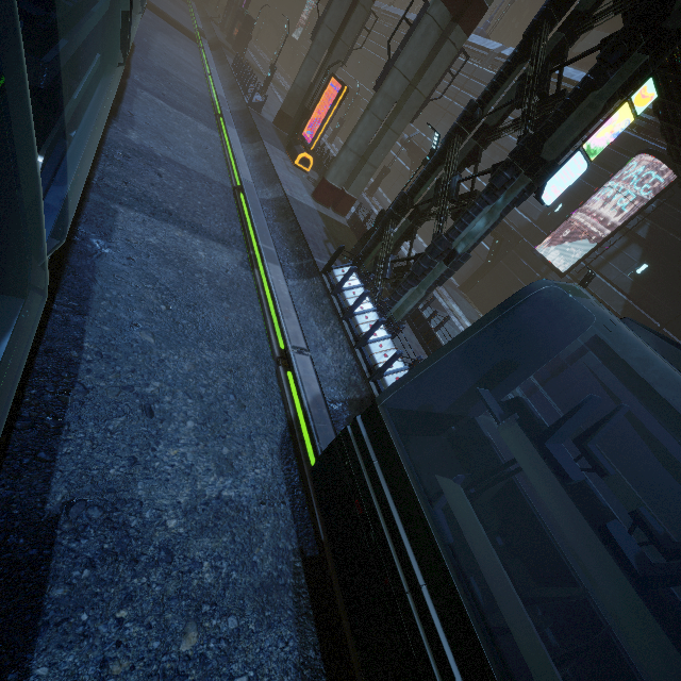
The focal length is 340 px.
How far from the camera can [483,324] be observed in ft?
13.6

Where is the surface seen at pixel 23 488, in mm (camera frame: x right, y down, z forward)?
(-4278, 2006, 4602)

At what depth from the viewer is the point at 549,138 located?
8.16 metres

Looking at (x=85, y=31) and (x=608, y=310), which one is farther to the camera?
(x=608, y=310)

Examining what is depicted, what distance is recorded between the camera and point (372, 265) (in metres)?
13.1

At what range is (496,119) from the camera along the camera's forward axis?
33.2 ft

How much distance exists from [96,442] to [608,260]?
22994mm

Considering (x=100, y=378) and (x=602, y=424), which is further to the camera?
(x=100, y=378)

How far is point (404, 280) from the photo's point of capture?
10523 millimetres

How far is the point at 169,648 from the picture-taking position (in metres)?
4.39

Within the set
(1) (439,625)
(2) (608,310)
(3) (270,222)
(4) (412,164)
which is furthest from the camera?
(4) (412,164)

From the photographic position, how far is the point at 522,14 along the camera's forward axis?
48219mm

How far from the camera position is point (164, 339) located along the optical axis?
761cm

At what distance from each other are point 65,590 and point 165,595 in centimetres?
119

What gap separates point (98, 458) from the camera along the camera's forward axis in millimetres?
5348

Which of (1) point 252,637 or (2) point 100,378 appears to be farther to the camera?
(2) point 100,378

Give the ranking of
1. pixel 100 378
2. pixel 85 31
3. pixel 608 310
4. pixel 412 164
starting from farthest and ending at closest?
pixel 412 164 → pixel 608 310 → pixel 100 378 → pixel 85 31

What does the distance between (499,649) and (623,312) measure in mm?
18504

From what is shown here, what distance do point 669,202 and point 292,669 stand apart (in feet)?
77.3

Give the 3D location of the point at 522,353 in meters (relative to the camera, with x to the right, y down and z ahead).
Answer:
(2.70, 0.20, 5.04)

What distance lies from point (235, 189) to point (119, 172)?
193 inches

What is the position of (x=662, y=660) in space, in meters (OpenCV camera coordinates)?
(2.39, 2.38, 2.53)

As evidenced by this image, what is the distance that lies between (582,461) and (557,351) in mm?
13138
